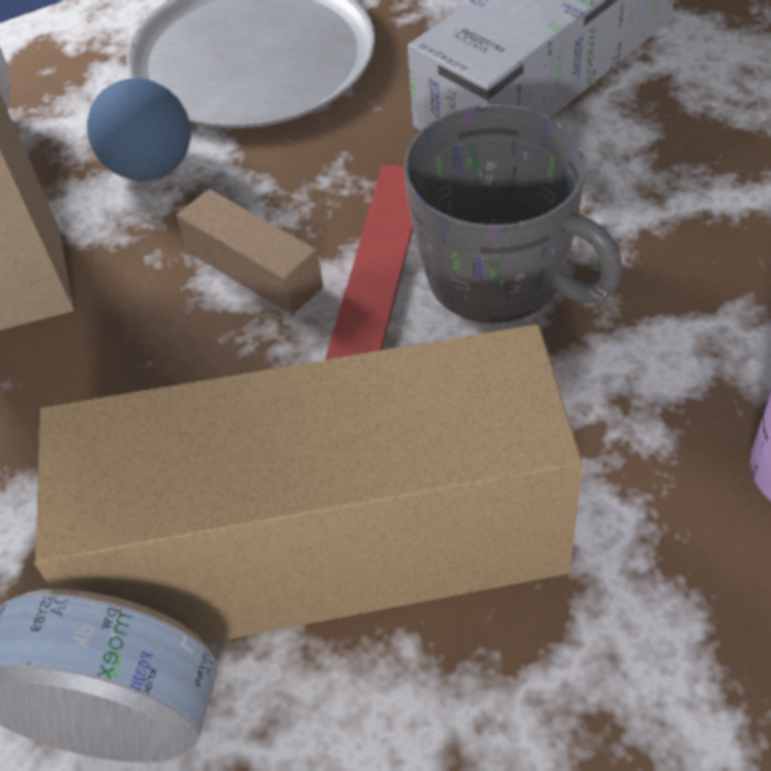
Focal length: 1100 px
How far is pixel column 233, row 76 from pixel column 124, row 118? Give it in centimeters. Around 11.5cm
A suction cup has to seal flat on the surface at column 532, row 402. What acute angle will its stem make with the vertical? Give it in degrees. Around 0°
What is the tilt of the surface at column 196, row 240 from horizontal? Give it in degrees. Around 90°
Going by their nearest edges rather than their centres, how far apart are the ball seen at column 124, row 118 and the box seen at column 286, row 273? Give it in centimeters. Around 4.0cm
